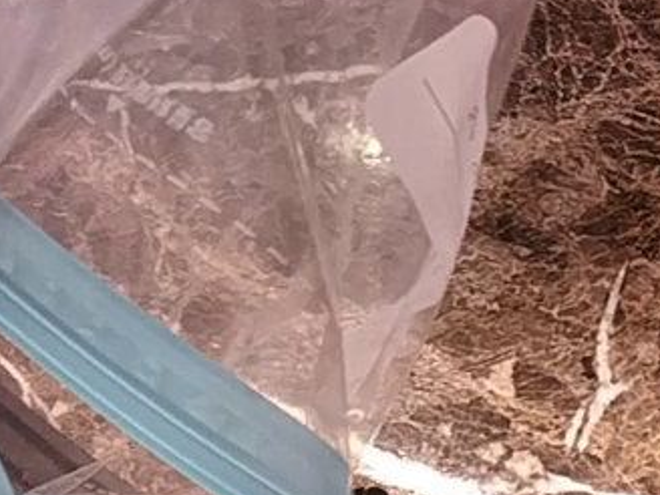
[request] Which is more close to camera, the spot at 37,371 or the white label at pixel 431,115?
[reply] white label at pixel 431,115
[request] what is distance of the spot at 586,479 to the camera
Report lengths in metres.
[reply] 0.24
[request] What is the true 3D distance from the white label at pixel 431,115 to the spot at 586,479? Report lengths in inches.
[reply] 6
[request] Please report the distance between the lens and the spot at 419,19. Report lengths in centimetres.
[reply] 27
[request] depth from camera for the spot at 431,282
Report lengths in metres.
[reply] 0.27
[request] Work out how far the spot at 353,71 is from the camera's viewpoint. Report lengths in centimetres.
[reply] 28
